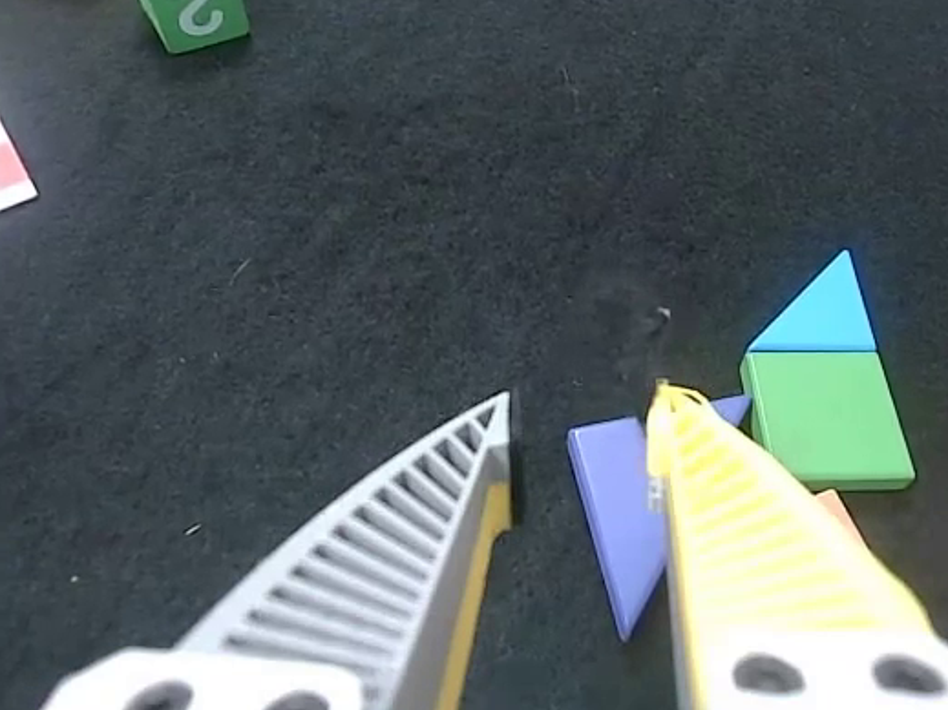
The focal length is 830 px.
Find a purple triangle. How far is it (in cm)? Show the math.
Pixel: (609, 453)
Opposite edges: (601, 421), (646, 602)
Apparent span = sqrt((646 - 601)^2 + (602 - 421)^2) = 187 px
Real span: about 4.0 cm
Depth = focal length * real span / apparent span = 830 * 4.0 / 187 = 17.8 cm
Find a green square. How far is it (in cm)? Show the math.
Pixel: (824, 407)
Opposite edges: (753, 421), (897, 421)
Apparent span = 897 - 753 = 144 px
Real span: about 3.5 cm
Depth = focal length * real span / apparent span = 830 * 3.5 / 144 = 20.2 cm
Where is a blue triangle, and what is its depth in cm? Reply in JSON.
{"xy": [824, 318], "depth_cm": 21.5}
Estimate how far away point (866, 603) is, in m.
0.086
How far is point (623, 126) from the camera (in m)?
0.263
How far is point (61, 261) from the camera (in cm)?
22.0
